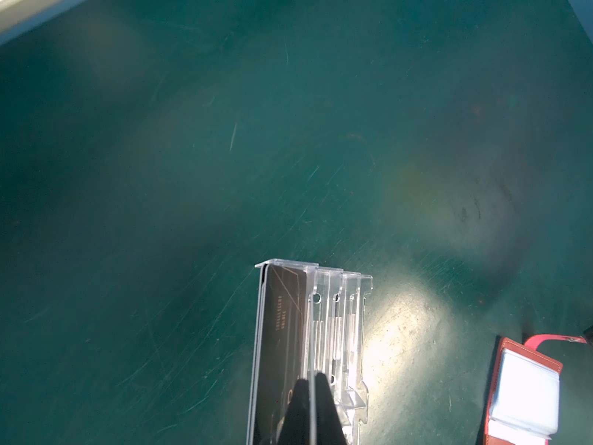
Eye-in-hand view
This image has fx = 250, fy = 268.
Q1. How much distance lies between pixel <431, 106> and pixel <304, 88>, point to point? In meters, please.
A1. Somewhere around 0.147m.

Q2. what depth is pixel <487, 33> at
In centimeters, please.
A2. Estimated at 30.6cm.

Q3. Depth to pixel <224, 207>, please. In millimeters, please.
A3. The depth is 203mm.

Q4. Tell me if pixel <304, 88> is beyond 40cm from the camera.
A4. No

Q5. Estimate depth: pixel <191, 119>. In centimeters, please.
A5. Maybe 20.4cm.

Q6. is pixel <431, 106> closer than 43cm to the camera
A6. Yes

